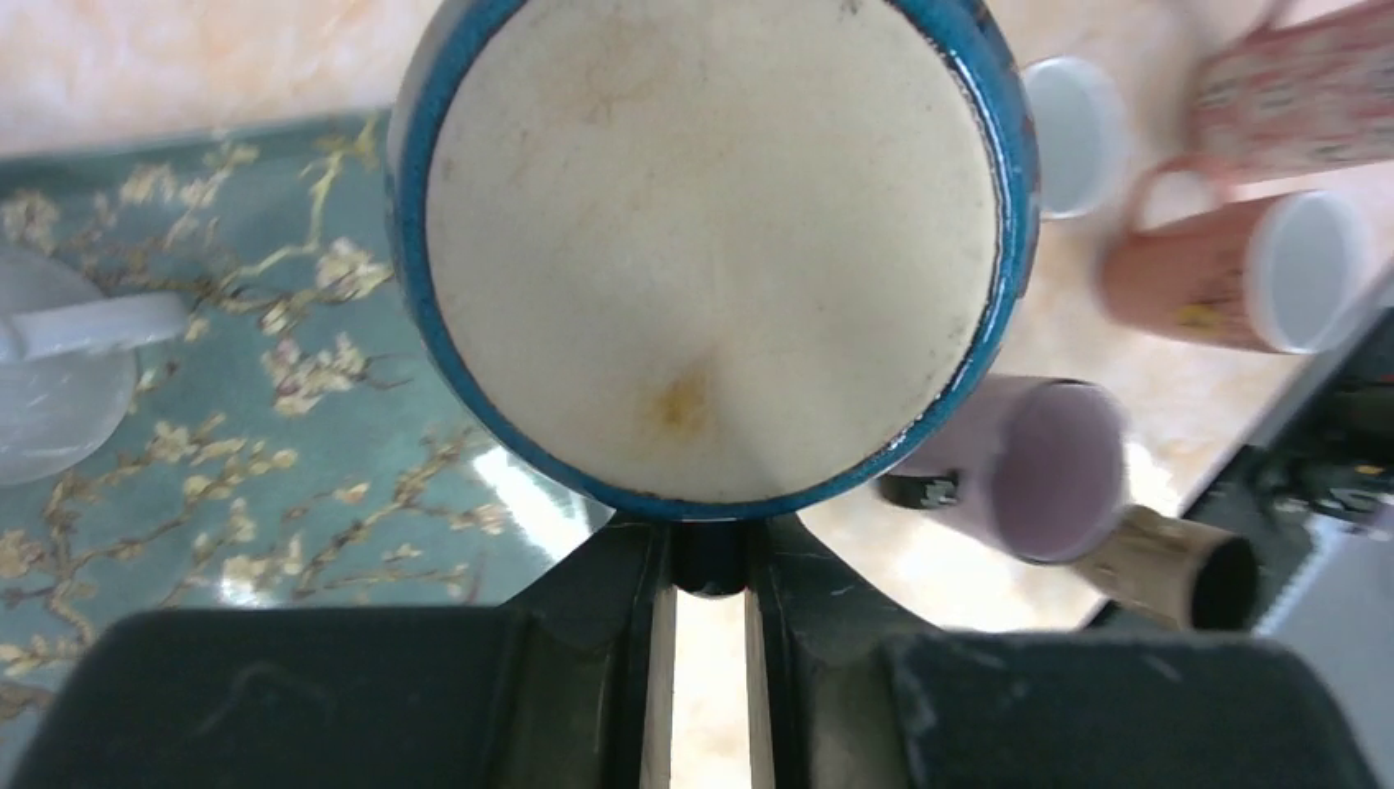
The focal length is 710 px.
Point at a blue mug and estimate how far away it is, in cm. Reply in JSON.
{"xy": [714, 214], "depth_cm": 7.7}
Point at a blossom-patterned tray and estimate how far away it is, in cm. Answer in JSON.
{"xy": [298, 480], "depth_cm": 28.8}
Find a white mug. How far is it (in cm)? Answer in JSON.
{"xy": [69, 329], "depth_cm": 21.0}
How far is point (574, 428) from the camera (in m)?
0.088
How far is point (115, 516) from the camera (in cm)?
26.7
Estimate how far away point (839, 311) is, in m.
0.081
